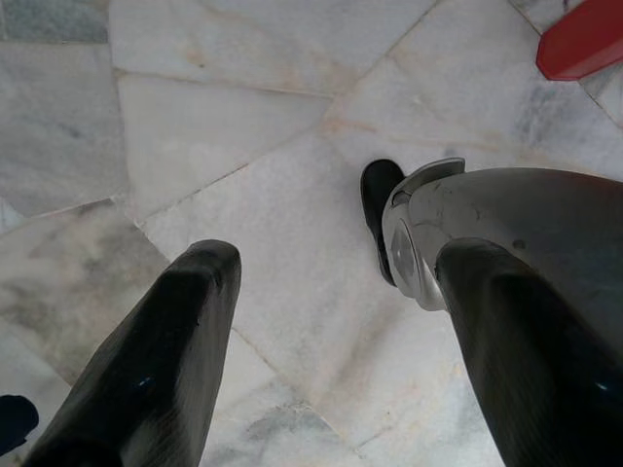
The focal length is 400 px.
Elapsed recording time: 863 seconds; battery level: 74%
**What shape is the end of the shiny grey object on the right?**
The end of the grey object is rounded and curved.

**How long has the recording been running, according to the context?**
The recording has been running for 863 seconds.

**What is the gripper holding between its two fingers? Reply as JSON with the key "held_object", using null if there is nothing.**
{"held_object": null}

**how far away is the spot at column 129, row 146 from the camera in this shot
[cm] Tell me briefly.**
About 61.8 centimetres from the camera.

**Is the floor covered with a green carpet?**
No, the floor is bare pale stone with grey and brownish markings.

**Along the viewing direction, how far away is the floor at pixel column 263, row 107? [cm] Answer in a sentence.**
That's 59.7 centimetres.

